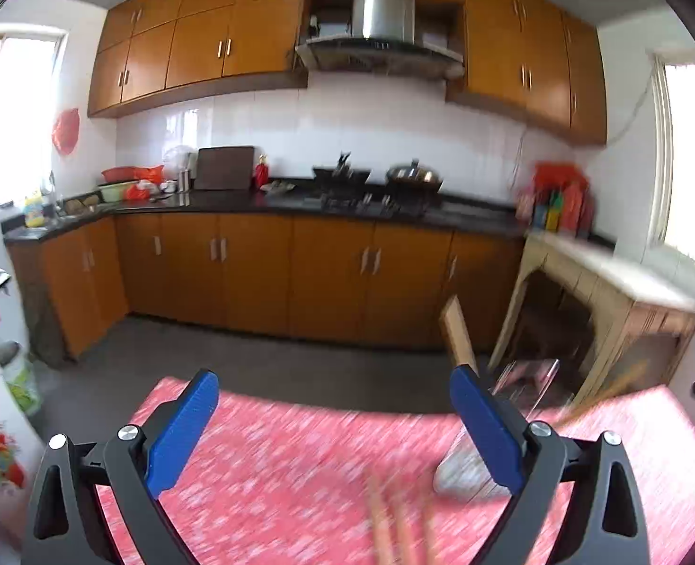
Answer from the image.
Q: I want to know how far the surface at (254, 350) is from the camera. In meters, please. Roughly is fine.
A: Its depth is about 1.47m.
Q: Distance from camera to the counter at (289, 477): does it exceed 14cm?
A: yes
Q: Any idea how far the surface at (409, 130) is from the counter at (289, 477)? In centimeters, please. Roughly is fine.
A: About 183cm.
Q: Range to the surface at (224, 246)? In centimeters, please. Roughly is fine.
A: The camera is 135cm from the surface at (224, 246).
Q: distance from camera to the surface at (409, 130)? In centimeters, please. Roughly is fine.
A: 161cm from the camera.
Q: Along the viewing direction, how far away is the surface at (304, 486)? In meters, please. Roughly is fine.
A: It's about 0.29m away.
